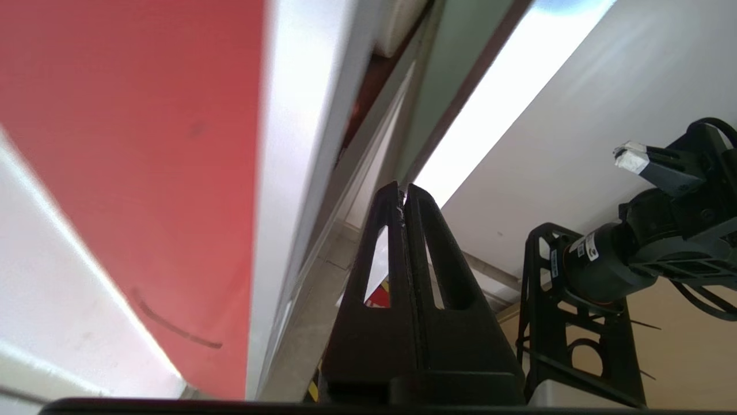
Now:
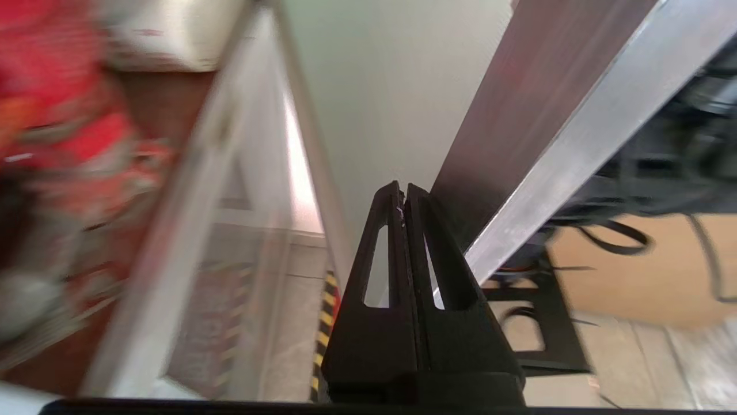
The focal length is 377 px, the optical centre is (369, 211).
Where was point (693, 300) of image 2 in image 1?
out of view
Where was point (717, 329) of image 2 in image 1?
out of view
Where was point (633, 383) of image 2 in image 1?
out of view
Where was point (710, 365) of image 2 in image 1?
out of view
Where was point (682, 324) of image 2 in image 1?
out of view
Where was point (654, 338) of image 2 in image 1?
out of view
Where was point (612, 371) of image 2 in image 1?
out of view
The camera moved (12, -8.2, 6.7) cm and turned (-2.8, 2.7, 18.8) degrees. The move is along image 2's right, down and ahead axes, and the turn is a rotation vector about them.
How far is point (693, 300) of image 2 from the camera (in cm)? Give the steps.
In image 1: out of view, so can't triangulate
Depth by eye ~ 150.8 cm
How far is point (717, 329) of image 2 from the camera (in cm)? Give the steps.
In image 1: out of view, so can't triangulate
Depth by eye ~ 178.4 cm
